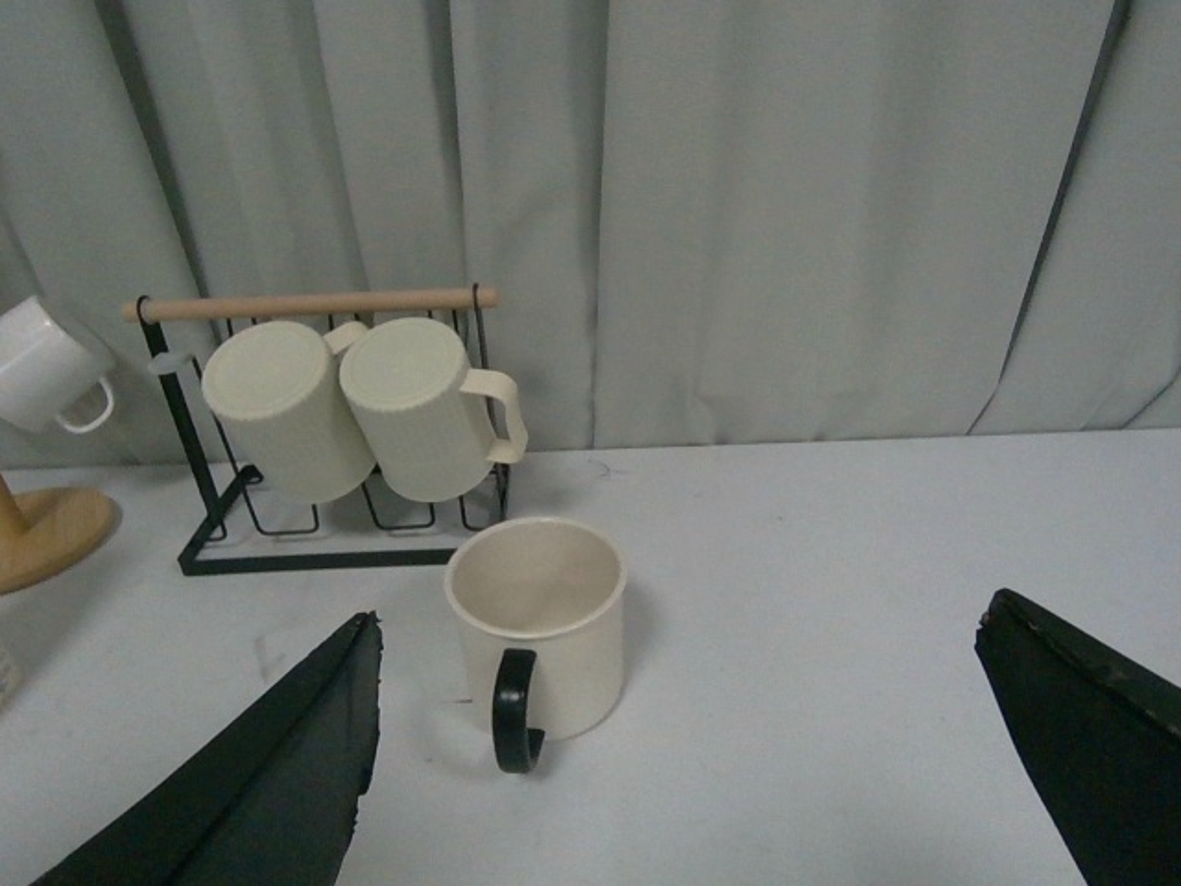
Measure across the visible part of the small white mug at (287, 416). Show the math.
Physical size ≈ 11.4 cm
Opposite edges: (281, 321), (293, 498)
Size in the image = sqrt((293 - 281)^2 + (498 - 321)^2) = 177 px
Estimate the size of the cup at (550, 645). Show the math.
Physical size ≈ 11.8 cm
Opposite edges: (521, 519), (572, 735)
Size in the image = sqrt((572 - 521)^2 + (735 - 519)^2) = 222 px
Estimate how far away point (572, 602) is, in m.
0.444
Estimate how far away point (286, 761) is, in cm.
7.9
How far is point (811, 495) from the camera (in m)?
0.574
